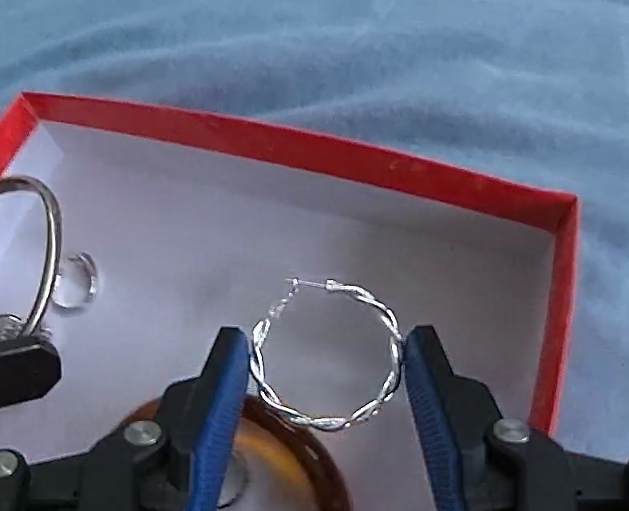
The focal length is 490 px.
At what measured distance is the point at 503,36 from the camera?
192 millimetres

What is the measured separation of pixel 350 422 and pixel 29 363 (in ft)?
0.278

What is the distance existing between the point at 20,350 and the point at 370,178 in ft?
0.344

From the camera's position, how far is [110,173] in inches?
7.21

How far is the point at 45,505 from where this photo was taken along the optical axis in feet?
0.220

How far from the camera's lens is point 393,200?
144 millimetres

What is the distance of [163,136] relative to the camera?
0.519ft

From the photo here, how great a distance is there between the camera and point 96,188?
0.595 ft

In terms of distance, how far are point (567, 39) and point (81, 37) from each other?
0.818 ft

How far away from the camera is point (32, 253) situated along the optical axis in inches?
6.73

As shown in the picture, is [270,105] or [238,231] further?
[270,105]

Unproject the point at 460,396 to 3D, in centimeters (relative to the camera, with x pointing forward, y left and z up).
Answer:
(9.0, -2.8, -2.8)

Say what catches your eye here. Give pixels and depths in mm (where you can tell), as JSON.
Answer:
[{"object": "blue bedspread", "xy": [334, 17], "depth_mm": 207}, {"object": "twisted silver hoop", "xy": [326, 422]}]

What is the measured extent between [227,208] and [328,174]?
0.137 feet

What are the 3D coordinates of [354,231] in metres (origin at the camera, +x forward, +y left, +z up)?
(0.157, -0.013, 0.008)

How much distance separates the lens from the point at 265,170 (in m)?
0.155

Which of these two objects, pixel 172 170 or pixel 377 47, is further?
pixel 377 47

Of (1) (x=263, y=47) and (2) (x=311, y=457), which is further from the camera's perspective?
(1) (x=263, y=47)
